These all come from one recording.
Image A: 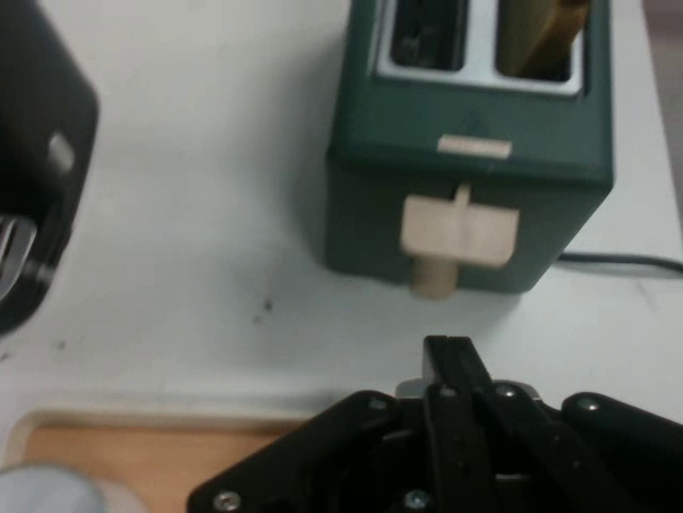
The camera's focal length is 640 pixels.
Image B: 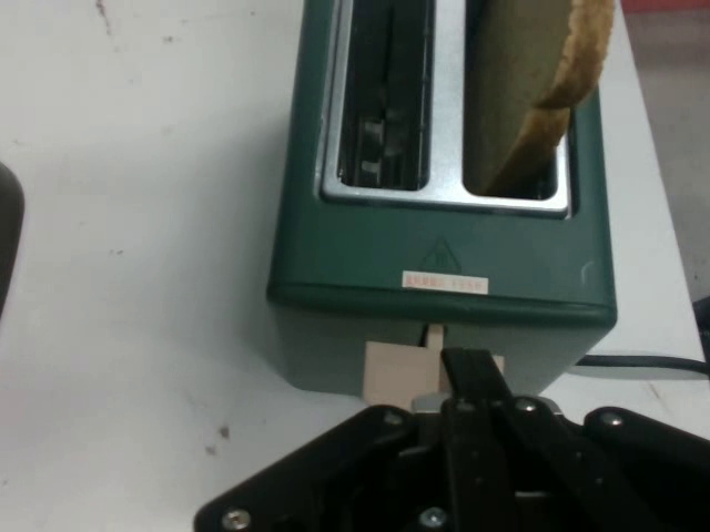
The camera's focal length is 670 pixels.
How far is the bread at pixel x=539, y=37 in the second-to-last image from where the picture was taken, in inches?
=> That's 12.0 inches.
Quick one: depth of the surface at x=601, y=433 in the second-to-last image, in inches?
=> It's roughly 5.2 inches from the lens.
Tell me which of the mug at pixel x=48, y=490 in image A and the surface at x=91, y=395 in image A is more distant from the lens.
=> I think the surface at x=91, y=395 in image A.
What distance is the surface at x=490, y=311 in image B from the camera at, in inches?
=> It's about 9.6 inches away.
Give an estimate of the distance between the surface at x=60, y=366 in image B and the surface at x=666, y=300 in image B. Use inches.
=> 14.4 inches
